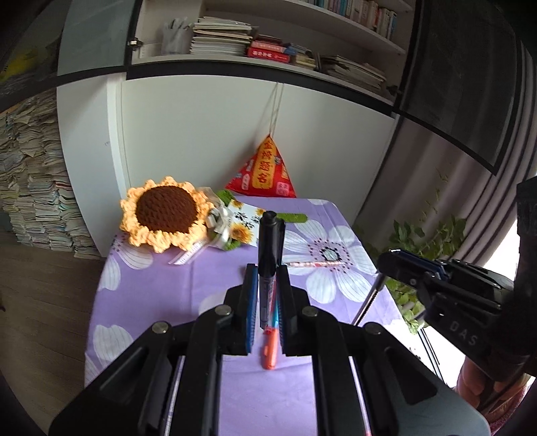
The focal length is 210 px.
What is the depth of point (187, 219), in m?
0.38
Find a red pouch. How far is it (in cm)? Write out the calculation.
Pixel: (263, 176)
Edges: (247, 161), (291, 197)
Size in the image = sqrt((291 - 247)**2 + (197 - 161)**2) = 57 px
True size ~ 17.9 cm
Distance from the camera = focal length * true size / size in the image = 210 * 17.9 / 57 = 65.9 cm
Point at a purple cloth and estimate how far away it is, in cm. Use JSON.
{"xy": [142, 289], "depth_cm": 29.3}
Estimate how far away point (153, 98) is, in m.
0.48
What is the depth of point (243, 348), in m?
0.07
